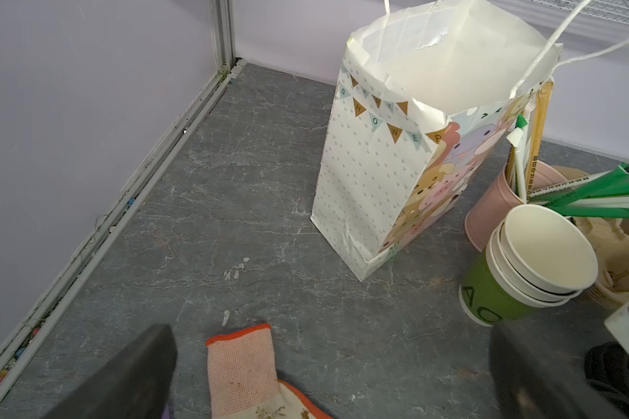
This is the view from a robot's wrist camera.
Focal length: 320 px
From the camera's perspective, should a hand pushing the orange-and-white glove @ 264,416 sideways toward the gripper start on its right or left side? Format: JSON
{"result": "left"}
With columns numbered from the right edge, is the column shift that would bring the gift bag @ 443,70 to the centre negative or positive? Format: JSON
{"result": "positive"}
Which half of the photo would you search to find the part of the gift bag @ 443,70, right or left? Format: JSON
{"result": "right"}
